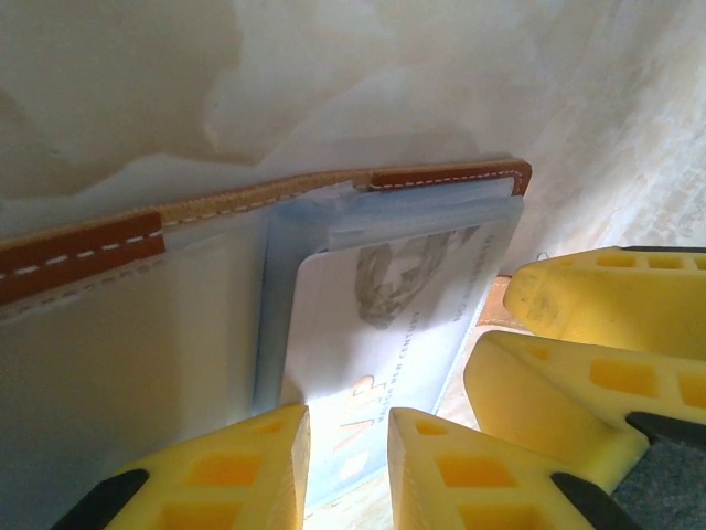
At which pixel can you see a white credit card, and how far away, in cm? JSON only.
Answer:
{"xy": [374, 319], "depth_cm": 8.9}

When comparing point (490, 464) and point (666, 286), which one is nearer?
point (490, 464)

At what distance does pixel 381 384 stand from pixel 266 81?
0.073 m

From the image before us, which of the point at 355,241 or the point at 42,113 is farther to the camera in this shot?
the point at 355,241

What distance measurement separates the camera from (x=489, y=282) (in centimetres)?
10.9

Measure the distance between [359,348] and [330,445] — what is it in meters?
0.033

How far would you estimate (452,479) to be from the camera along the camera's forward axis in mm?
71

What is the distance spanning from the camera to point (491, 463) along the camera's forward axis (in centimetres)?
7.0

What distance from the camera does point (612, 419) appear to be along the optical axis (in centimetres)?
6.4

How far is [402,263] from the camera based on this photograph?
0.276 ft

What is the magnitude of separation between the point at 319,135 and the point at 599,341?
10.5 cm

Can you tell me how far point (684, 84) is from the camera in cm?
16.6

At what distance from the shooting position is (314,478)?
0.114 meters

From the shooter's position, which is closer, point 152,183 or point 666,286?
point 152,183

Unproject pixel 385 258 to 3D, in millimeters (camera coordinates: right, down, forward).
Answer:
(7, -2, 81)

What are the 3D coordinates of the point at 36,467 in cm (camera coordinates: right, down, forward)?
(-4.9, 3.2, 6.8)

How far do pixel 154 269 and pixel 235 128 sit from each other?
24mm

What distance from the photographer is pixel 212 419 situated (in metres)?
0.087
